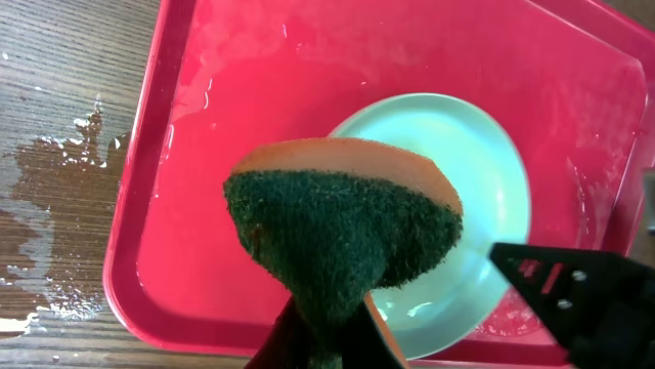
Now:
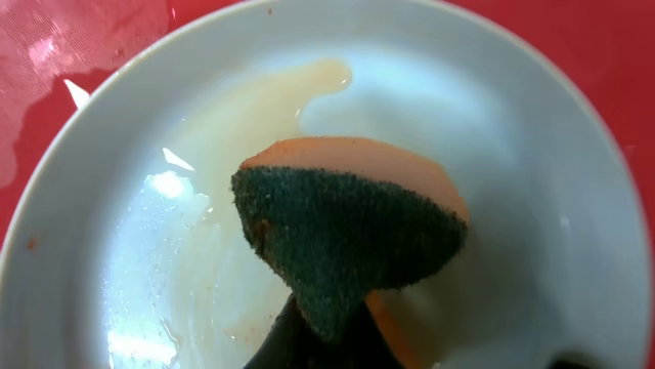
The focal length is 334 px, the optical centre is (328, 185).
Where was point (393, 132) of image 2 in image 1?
[388, 107]
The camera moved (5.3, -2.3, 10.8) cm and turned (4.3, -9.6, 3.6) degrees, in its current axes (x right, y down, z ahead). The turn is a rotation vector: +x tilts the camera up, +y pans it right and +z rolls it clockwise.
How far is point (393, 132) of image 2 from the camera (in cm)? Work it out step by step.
In image 1: (388, 107)
Lens distortion: small
With the camera's turn undone = (388, 107) rotated by (-4.3, 9.6, -3.6) degrees = (442, 125)
Shift in x = 442 − 393 = 49 px
Pixels from centre = 442 − 328 = 114 px
Depth = (focal length × move right − pixels from centre × move ahead) ÷ shift = (334 × 5.3 − 114 × 10.8) ÷ 49 = (1770.2 − 1231.2) ÷ 49 = 539 ÷ 49 = 11.0 cm
